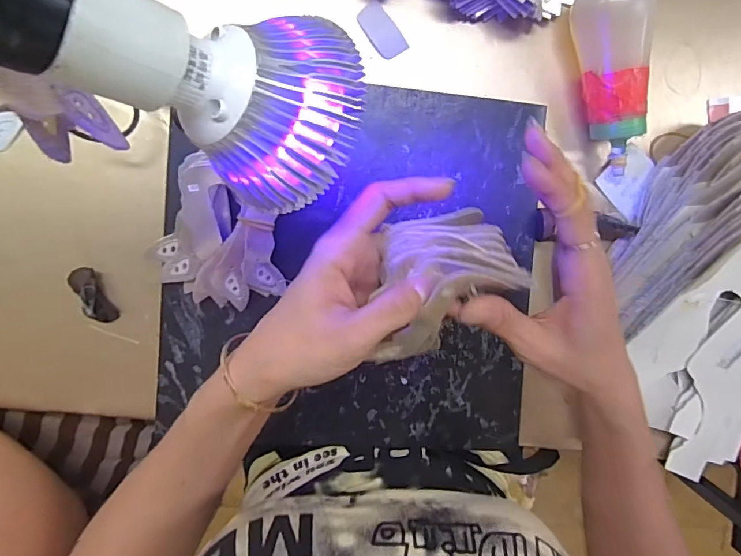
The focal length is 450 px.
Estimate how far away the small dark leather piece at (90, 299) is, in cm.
37.0
